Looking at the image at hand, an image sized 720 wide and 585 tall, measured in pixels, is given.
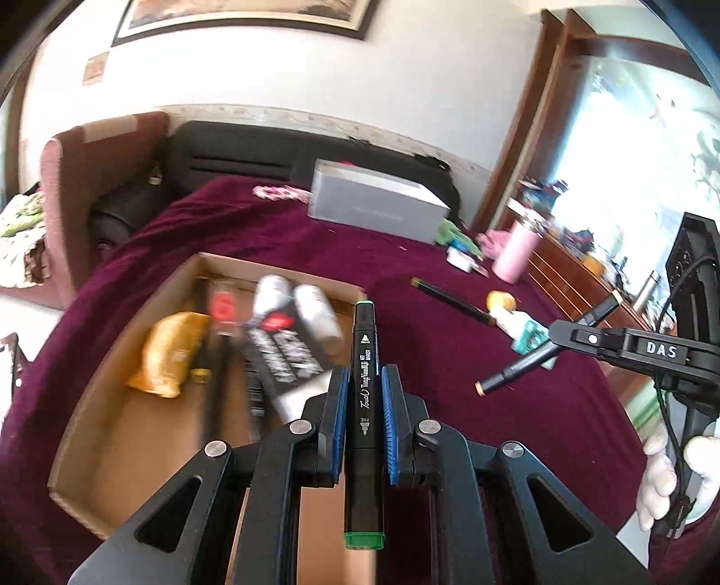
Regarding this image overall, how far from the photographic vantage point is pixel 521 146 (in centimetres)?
133.1

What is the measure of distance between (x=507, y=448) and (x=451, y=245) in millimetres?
624

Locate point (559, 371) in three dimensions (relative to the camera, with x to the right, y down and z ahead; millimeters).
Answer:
(319, 108, 353)

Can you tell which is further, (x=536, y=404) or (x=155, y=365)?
(x=536, y=404)

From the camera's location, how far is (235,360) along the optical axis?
0.703 feet

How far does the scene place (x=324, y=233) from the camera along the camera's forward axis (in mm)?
472

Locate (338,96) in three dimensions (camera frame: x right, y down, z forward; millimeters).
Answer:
(-134, -1234, 1296)

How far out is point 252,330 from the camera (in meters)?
0.21

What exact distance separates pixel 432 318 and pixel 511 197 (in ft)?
4.74

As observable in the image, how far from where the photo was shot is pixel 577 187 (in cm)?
103.9

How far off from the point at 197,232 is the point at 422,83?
5.517 ft

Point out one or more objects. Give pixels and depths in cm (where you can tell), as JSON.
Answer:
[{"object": "yellow packet", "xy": [169, 356], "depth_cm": 16.3}, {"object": "black printed box", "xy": [284, 356], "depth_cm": 18.4}, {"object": "cardboard box", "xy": [104, 405]}]

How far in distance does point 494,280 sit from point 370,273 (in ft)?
1.03

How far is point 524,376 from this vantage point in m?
0.32

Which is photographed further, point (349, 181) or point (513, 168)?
point (513, 168)

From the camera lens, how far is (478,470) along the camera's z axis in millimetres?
62

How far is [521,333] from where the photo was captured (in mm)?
360

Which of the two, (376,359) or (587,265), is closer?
(376,359)
